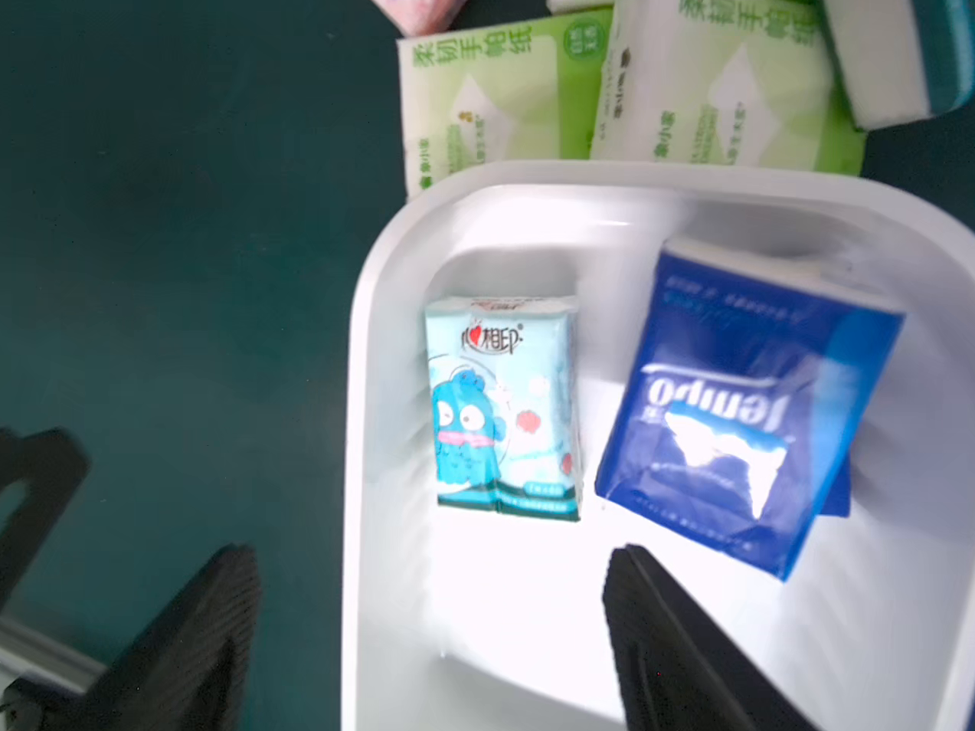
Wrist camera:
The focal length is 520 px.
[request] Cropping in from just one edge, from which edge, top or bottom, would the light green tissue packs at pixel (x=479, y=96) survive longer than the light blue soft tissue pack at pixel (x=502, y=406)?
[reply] bottom
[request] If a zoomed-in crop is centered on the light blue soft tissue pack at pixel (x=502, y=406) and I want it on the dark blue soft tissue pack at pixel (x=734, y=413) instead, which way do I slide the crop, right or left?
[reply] right
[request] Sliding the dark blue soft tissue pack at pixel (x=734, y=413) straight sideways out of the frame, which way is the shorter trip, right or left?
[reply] right
